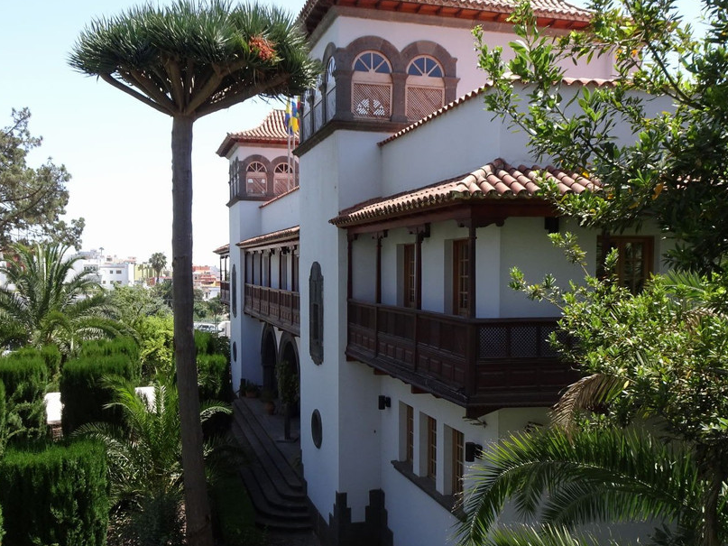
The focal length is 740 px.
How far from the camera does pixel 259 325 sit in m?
29.7

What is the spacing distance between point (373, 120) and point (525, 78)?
31.8 ft

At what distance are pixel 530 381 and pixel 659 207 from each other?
531 cm

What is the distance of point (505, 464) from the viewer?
5971 mm

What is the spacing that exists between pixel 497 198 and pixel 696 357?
4.06 m

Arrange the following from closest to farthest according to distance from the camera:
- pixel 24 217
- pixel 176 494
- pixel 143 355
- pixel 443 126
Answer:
1. pixel 443 126
2. pixel 176 494
3. pixel 143 355
4. pixel 24 217

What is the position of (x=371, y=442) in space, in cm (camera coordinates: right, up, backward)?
(14, -335, -1452)

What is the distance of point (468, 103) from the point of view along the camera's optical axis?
10.9 m

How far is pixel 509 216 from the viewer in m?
8.97

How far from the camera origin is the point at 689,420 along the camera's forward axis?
489 centimetres

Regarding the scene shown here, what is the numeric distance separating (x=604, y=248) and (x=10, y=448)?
28.1 feet

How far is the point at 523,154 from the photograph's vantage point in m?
10.4

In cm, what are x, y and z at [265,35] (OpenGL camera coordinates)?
(-160, 384, -1214)

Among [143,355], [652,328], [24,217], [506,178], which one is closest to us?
[652,328]

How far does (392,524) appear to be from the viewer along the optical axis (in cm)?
1379

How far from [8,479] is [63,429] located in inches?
306

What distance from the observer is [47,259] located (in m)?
21.4

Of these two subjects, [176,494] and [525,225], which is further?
[176,494]

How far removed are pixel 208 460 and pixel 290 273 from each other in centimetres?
752

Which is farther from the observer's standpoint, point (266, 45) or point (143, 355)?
point (143, 355)

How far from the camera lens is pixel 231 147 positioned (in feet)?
96.4

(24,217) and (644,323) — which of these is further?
(24,217)

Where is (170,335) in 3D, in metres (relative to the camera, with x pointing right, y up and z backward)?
(-8.04, -2.59, -30.64)
